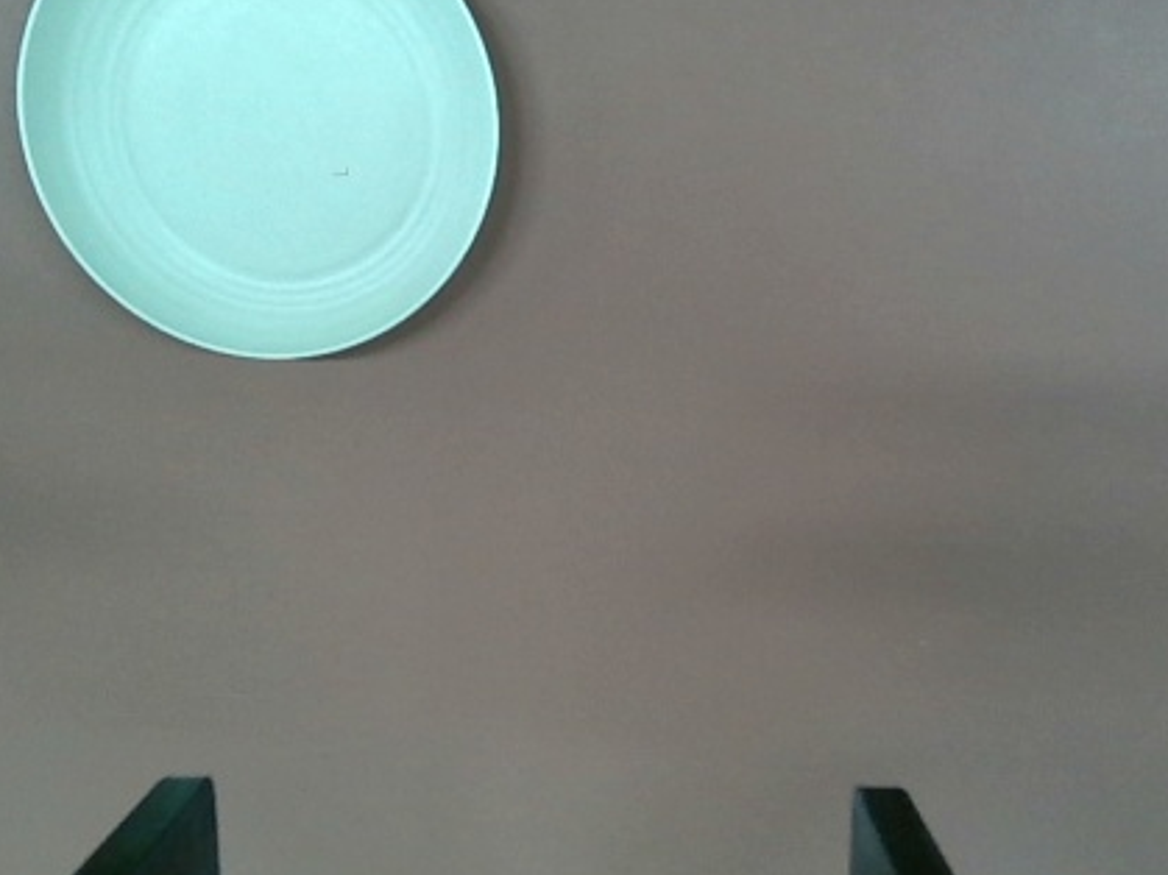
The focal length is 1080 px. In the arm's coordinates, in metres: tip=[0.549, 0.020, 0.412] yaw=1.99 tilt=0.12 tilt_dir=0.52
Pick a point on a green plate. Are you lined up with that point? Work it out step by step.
Green plate: pixel (260, 110)
Where the gripper would land: (575, 346)
Error right in the image ≈ -0.152 m
Error up in the image ≈ 0.119 m
Image right, in the arm's axes = (cos(yaw), sin(yaw)) = (cos(1.99), sin(1.99)) = (-0.407, 0.913)
Image up, in the arm's axes = (-sin(yaw), cos(yaw)) = (-0.913, -0.407)
Move = error right · image right + error up · image up = -0.152 · (-0.407, 0.913) + 0.119 · (-0.913, -0.407) = (-0.047, -0.187) m
New position = tip + move = (0.549, 0.020) + (-0.047, -0.187) = (0.502, -0.167) m
Length of the move = √((-0.047)² + (-0.187)²) = 0.193 m
Lined up (within 0.02 m)? 0.193 ≥ 0.02, so no
